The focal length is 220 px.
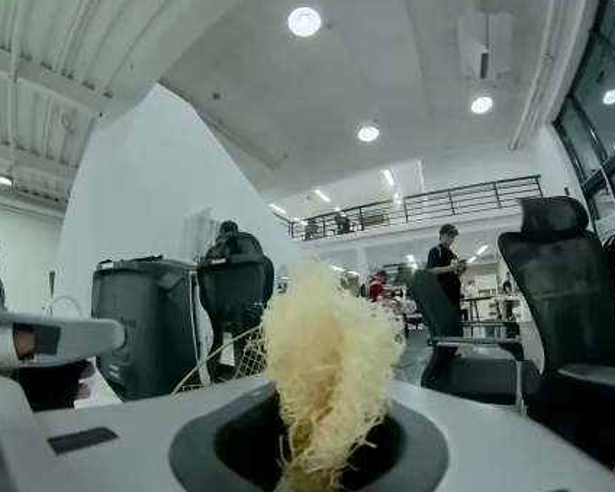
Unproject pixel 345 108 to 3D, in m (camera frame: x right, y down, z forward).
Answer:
(0.912, -3.441, 4.972)

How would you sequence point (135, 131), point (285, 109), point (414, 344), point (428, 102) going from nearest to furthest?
point (135, 131)
point (414, 344)
point (428, 102)
point (285, 109)

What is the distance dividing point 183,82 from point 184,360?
6026 mm

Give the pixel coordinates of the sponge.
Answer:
(324,356)

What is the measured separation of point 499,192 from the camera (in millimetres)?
4050

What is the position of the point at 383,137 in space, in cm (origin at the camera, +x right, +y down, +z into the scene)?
(205.4, -302.8, 555.8)

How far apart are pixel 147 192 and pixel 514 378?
324.2 centimetres

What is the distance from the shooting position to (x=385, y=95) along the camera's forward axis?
4459 mm

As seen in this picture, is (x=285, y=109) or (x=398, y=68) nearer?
(x=398, y=68)

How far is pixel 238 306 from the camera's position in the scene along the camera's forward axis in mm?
1012

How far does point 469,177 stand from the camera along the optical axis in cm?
455.2

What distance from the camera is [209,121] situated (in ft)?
18.00

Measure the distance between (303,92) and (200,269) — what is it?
16.960ft

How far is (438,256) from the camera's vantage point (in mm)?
2193

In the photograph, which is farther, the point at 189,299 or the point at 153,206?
the point at 153,206

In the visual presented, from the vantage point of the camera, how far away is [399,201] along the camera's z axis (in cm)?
552.9

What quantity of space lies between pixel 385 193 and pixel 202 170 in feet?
15.87

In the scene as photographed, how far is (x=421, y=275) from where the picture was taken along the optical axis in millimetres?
1039
